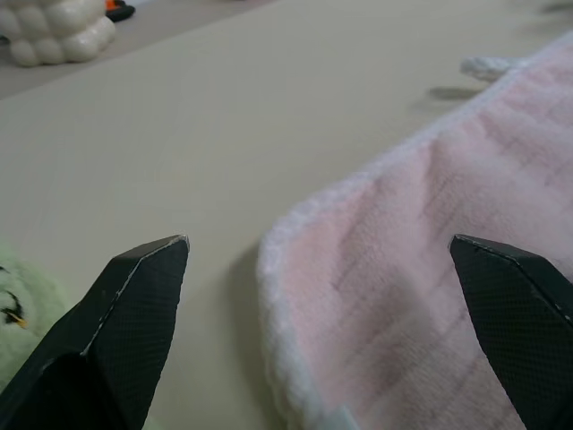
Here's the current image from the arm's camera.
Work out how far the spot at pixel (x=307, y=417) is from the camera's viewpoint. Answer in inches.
Estimated at 3.5 inches.

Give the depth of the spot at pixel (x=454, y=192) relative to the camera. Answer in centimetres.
I'd say 15.1 centimetres.

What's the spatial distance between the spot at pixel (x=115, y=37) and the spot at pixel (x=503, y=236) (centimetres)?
I'd say 46.7 centimetres.

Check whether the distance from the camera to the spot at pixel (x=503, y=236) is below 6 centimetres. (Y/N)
N

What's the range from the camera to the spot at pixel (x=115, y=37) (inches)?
The spot at pixel (x=115, y=37) sits about 16.6 inches away.

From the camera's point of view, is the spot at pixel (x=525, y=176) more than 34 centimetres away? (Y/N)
N

